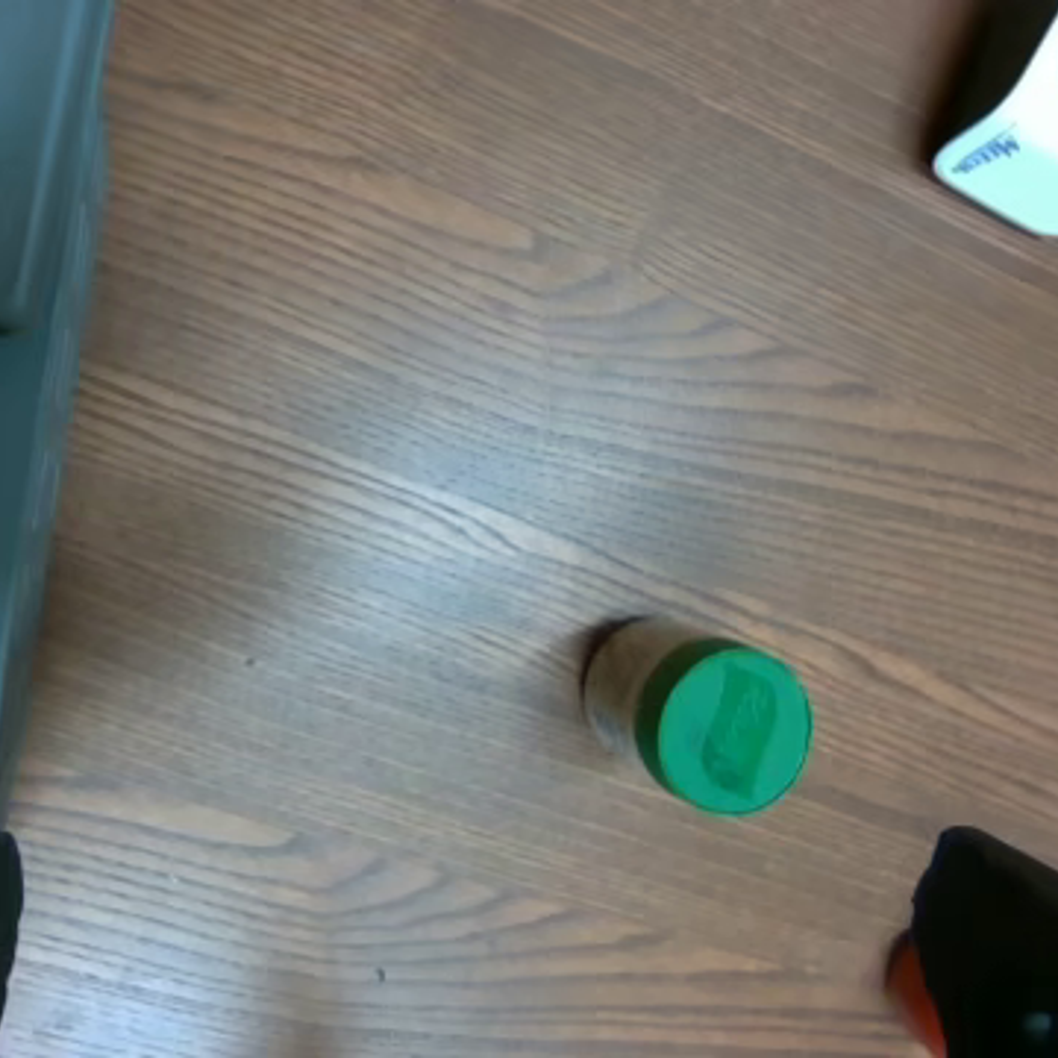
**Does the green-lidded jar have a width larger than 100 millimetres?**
No

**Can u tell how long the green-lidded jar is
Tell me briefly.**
Maybe 98 millimetres.

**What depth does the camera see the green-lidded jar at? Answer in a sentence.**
Its depth is about 360 millimetres.

